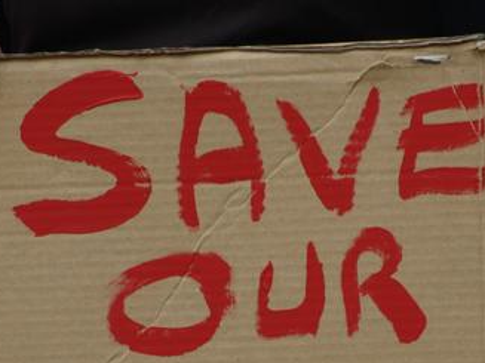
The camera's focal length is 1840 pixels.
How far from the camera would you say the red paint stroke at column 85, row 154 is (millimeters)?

The camera is 936 millimeters from the red paint stroke at column 85, row 154.

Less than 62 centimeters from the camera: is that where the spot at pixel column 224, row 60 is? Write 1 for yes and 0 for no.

0

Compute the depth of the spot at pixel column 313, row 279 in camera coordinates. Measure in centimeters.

Its depth is about 92.7 centimeters.

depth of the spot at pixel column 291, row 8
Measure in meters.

I'd estimate 1.004 meters.

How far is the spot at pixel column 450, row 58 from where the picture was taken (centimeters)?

Somewhere near 93.4 centimeters.

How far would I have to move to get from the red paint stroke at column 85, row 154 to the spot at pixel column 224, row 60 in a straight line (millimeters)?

Around 86 millimeters, point to point.

